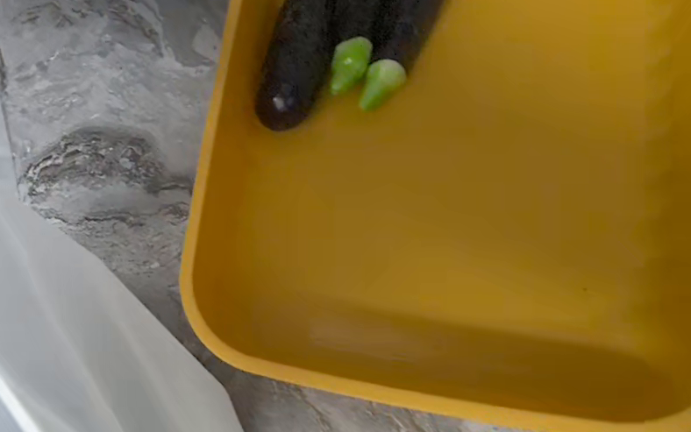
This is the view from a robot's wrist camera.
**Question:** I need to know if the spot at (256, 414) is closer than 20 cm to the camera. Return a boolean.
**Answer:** False

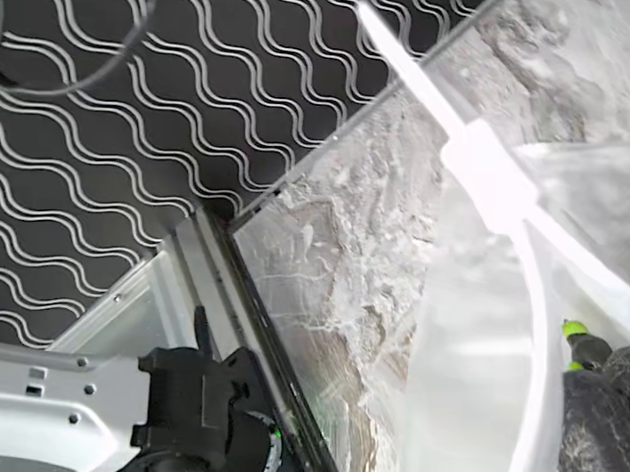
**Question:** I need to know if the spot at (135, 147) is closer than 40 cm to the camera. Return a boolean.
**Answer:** False

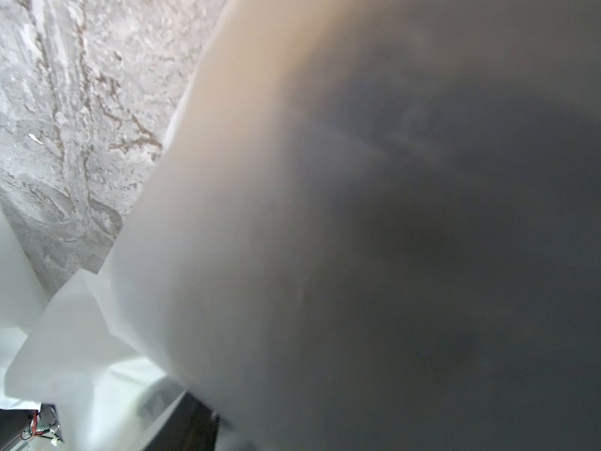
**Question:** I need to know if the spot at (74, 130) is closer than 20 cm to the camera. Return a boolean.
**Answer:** True

